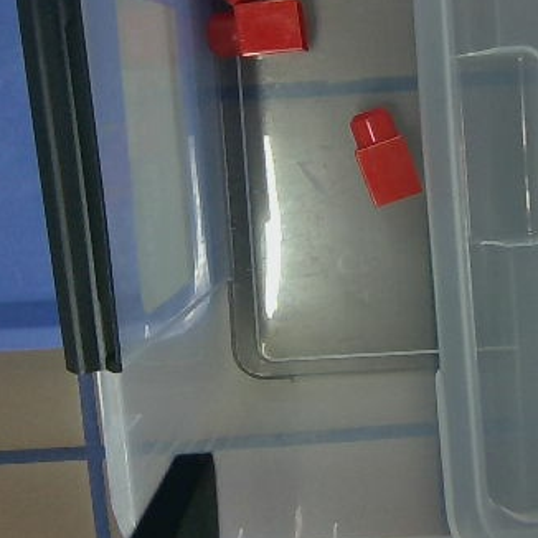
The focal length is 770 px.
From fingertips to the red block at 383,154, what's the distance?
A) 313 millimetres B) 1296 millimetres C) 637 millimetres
A
